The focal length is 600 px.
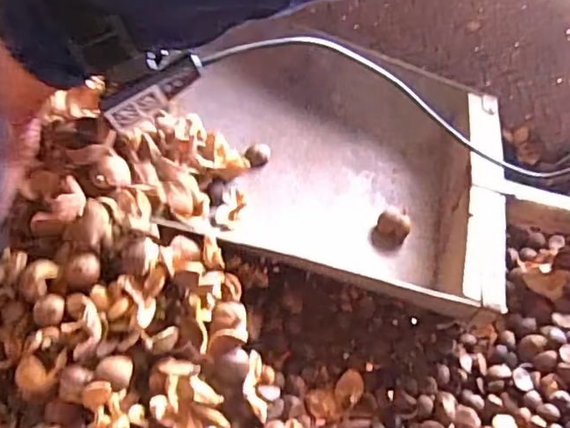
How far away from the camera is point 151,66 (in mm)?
369

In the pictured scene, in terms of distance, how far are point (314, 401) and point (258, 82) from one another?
312mm

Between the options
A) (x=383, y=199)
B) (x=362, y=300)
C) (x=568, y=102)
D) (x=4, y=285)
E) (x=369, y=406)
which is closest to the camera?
(x=4, y=285)

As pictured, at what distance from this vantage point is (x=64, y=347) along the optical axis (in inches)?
14.26

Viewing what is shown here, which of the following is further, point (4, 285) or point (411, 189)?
point (411, 189)

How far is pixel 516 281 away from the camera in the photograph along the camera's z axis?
52.3cm

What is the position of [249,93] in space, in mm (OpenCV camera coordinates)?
(-35, -118, 581)

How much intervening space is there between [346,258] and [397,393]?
0.384 feet

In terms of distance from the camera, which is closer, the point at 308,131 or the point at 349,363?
the point at 349,363

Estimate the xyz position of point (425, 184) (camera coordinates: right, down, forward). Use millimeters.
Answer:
(134, -28, 568)

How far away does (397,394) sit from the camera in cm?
45.7

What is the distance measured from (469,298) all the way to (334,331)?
0.109 m

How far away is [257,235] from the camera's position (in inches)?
19.29

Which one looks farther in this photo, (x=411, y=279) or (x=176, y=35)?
(x=411, y=279)

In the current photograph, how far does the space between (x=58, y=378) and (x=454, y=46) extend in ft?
1.716

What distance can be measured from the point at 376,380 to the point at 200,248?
6.73 inches

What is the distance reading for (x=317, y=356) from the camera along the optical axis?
0.461m

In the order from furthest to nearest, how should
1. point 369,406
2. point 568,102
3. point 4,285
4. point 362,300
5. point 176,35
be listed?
point 568,102
point 362,300
point 369,406
point 4,285
point 176,35

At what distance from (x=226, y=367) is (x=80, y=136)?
7.07 inches

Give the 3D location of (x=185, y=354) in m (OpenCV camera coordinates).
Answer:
(-0.064, 0.091, 0.386)

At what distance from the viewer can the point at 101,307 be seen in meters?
0.376

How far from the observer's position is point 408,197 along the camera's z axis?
1.838ft

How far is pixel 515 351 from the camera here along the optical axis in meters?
0.485
